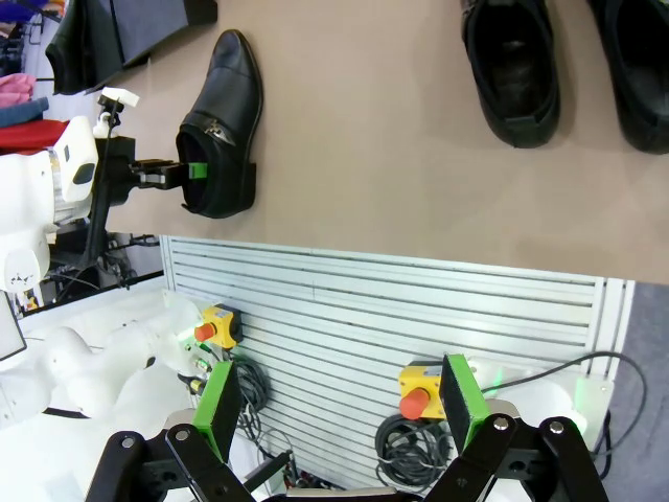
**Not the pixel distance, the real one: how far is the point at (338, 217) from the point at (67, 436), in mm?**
I'd say 909 millimeters.

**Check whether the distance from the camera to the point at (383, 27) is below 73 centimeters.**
yep

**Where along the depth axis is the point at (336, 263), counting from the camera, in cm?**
Approximately 66.2 centimeters.

